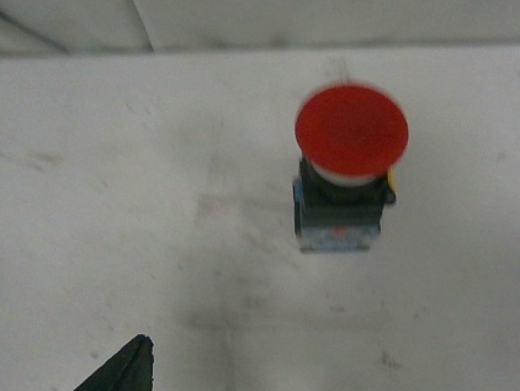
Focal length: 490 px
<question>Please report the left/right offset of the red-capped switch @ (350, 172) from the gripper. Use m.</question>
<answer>0.010 to the right</answer>
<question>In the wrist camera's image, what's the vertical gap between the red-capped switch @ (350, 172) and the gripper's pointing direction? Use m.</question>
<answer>0.006 up</answer>
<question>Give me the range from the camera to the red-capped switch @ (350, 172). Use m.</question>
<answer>0.158</answer>
